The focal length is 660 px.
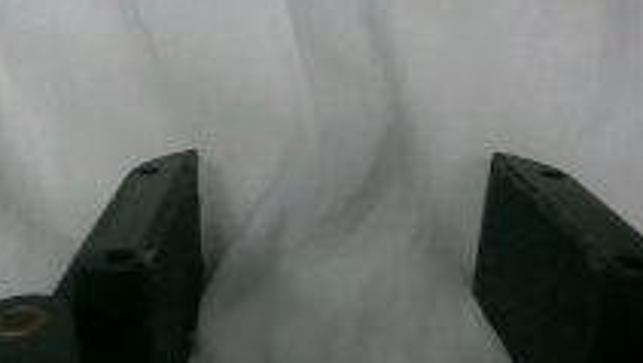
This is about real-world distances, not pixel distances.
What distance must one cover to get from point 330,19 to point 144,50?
0.125 ft

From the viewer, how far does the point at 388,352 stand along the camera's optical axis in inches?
3.87

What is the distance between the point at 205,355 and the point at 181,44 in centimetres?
6.5

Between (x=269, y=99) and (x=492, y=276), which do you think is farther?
(x=269, y=99)

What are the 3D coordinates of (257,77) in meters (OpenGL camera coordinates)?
(-0.012, 0.020, -0.126)

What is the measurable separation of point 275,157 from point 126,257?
48 mm

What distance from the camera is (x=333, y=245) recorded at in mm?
108

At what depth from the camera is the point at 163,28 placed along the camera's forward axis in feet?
0.44

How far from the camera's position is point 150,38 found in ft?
0.44

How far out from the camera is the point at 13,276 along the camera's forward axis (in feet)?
0.34

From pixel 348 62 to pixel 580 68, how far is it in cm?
4.3

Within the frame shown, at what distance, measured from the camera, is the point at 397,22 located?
0.13 m

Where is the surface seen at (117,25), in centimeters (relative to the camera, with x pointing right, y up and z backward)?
(-4.3, 3.2, -13.5)

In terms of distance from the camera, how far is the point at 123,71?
0.13 m

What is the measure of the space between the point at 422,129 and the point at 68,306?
2.85 inches

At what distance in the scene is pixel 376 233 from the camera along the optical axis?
11.0 cm

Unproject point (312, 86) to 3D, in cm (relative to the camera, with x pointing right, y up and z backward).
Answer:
(-0.2, 1.8, -12.4)

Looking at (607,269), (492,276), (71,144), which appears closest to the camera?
(607,269)

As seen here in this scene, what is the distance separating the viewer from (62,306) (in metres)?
0.07

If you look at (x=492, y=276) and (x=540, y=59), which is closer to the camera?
(x=492, y=276)

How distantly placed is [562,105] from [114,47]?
3.42 inches

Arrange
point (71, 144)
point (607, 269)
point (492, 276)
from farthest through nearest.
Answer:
point (71, 144) → point (492, 276) → point (607, 269)
